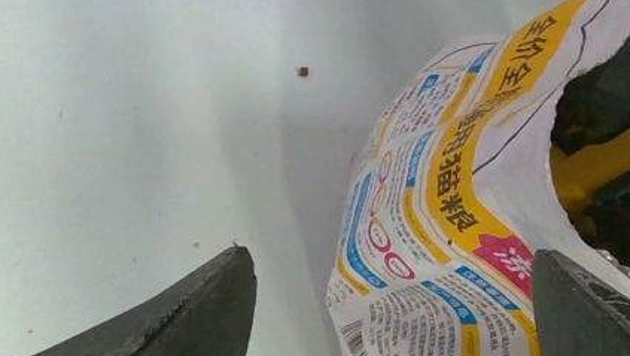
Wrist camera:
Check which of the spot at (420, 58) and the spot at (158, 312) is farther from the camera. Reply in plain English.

Between the spot at (420, 58) and the spot at (158, 312), the greater distance from the camera belongs to the spot at (420, 58).

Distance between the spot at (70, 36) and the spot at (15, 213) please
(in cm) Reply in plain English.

Measured in 3D, the distance from the spot at (70, 36) to the spot at (15, 213) is 15.3 centimetres.

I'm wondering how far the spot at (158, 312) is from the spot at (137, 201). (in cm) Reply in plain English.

The direct distance between the spot at (137, 201) and the spot at (158, 312) works out to 41.0 centimetres.

